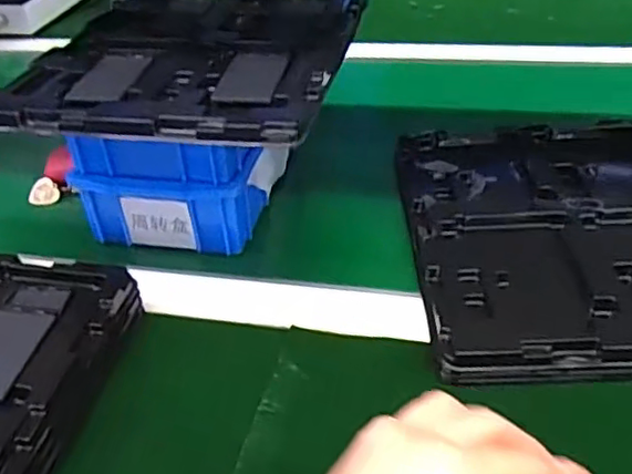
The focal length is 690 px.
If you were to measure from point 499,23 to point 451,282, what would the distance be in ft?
1.902

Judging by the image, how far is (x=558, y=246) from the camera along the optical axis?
0.472 meters

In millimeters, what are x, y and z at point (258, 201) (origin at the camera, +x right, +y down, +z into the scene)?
(-46, -29, 544)

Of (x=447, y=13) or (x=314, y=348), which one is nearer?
(x=314, y=348)

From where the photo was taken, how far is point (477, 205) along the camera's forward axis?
514 millimetres

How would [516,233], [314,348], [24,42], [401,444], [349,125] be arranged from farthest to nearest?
[24,42] > [349,125] > [516,233] > [314,348] > [401,444]

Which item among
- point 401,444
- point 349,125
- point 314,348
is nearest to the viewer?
point 401,444

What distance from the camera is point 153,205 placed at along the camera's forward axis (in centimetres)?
50.1

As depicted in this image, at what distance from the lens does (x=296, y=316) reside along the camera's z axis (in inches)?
18.01

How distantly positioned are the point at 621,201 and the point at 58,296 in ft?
1.313

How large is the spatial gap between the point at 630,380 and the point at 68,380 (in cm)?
30.7

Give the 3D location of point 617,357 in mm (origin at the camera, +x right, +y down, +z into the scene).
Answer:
(167, 66, 390)

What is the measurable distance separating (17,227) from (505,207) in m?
1.013

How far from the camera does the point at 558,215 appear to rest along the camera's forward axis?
501 mm

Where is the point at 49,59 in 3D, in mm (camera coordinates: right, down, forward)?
(-192, -128, 483)

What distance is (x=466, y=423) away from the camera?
272 mm

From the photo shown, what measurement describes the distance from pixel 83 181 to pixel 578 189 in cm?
36.8

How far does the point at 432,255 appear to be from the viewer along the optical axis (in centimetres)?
46.9

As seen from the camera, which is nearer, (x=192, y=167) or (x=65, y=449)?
(x=65, y=449)

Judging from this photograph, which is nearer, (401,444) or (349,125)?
(401,444)

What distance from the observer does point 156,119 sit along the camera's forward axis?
1.338 ft

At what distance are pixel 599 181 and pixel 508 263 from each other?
0.127 metres

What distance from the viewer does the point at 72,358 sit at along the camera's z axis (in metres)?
0.382
